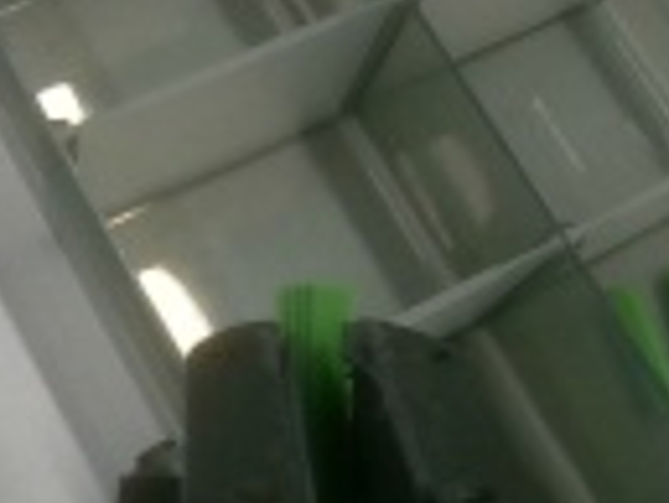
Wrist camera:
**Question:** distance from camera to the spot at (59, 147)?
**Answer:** 16.2 centimeters.

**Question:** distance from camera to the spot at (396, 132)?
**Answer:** 21.0 centimeters.

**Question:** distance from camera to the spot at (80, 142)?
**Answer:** 16.7 centimeters.

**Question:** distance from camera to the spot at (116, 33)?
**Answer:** 21.9 centimeters.

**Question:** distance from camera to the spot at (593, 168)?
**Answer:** 23.4 centimeters.

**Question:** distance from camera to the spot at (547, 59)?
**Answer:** 24.0 centimeters.

